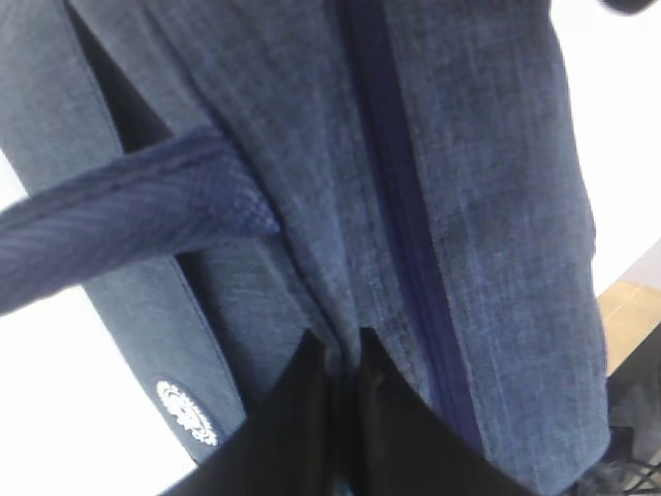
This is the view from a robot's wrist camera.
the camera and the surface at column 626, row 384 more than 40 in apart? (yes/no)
No.
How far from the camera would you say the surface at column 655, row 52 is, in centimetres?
45.2 cm.
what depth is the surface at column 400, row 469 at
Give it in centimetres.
6.6 cm.
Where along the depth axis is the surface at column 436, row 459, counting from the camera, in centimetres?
6.9 cm.
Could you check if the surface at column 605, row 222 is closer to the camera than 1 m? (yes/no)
Yes.
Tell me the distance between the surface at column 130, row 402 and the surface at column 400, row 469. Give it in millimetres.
225 mm.
